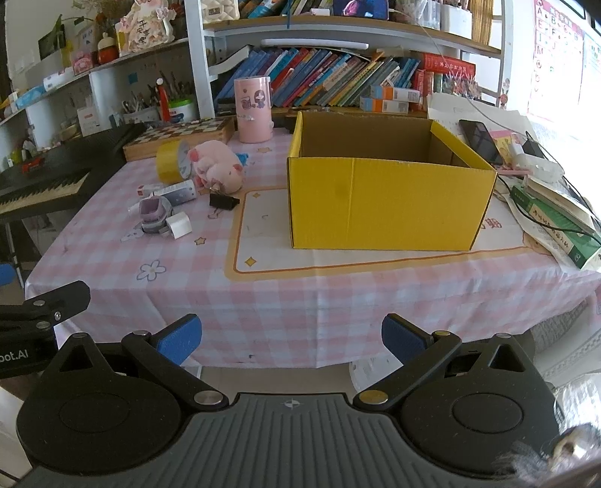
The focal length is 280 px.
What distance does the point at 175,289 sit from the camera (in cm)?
30.2

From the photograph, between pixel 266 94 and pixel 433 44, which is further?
pixel 433 44

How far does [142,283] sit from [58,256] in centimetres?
22.1

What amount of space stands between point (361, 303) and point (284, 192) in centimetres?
23.0

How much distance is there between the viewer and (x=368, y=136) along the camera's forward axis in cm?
43.8

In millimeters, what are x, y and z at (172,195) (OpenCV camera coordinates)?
(-189, -87, 422)

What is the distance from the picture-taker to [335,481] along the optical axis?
34 millimetres

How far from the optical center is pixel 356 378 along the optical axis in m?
0.893

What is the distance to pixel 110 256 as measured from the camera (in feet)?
1.148

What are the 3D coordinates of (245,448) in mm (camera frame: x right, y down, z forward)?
(-8, 37, 42)

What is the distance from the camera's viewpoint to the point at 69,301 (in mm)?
122

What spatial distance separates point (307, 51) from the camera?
0.675m

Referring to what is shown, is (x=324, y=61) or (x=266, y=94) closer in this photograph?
(x=266, y=94)

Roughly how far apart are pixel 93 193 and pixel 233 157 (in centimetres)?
37.9

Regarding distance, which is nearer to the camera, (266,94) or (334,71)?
(266,94)

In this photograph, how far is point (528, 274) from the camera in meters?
0.292

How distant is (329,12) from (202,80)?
15.83 inches

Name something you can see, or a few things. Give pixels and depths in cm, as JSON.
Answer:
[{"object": "open yellow cardboard box", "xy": [387, 202], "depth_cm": 28.6}, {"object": "white charger plug", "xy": [179, 224], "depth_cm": 36.1}, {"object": "yellow tape roll", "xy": [171, 161], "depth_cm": 45.4}, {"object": "purple tape dispenser", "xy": [154, 211], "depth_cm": 37.4}, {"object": "white spray bottle", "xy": [176, 193], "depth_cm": 42.3}, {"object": "phone", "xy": [480, 140], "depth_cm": 51.9}]
